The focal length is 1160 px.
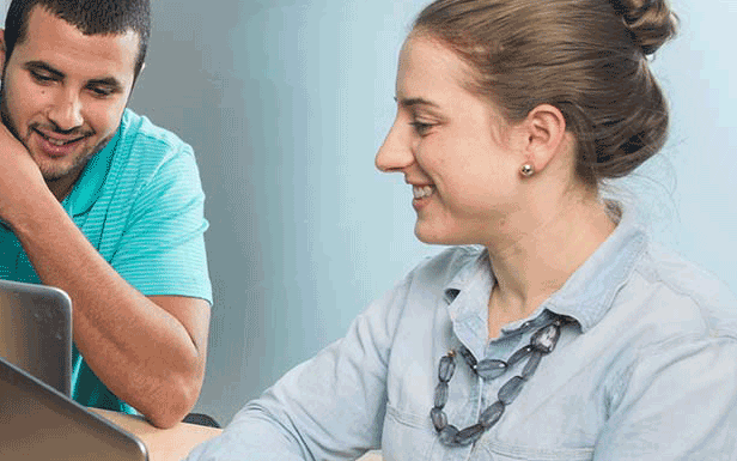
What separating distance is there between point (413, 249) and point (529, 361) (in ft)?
4.99

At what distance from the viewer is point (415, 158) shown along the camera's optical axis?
1.21 m

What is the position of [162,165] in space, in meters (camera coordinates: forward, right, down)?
(1.84, -0.33, -0.10)

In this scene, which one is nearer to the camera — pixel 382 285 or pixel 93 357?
pixel 93 357

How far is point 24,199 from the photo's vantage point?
1.67m

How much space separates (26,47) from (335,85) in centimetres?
103

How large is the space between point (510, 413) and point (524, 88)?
0.33m

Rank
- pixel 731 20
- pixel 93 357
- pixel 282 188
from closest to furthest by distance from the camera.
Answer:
pixel 93 357
pixel 731 20
pixel 282 188

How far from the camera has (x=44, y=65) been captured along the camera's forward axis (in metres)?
1.72

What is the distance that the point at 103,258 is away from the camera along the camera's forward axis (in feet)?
5.81

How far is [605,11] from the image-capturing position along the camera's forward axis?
1.20 meters

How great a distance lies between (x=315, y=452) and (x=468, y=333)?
0.81 feet

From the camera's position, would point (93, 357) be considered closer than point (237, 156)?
Yes

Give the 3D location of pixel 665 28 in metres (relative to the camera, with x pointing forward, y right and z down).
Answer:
(1.21, 0.31, -0.21)

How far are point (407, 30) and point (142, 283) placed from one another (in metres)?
0.65

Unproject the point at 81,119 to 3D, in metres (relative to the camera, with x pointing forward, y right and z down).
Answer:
(1.74, -0.43, -0.17)

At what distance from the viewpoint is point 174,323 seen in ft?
5.38

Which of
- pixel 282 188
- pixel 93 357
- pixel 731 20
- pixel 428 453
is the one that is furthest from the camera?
pixel 282 188

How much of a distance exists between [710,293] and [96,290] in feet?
2.84

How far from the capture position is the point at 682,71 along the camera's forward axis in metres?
2.36

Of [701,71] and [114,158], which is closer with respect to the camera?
[114,158]

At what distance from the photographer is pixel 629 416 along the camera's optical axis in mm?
1054

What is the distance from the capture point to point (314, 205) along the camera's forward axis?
273 cm
